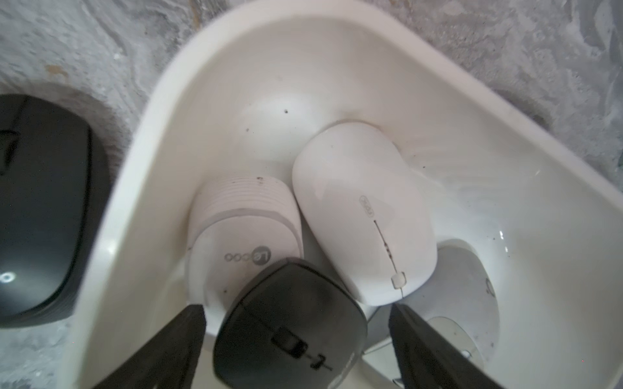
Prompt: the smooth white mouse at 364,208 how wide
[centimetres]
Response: 6.2 cm

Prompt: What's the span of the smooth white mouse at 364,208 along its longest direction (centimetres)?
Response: 9.6 cm

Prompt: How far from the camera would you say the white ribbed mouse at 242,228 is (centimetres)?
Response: 9.7 cm

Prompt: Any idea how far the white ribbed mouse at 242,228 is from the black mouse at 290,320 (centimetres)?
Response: 4.1 cm

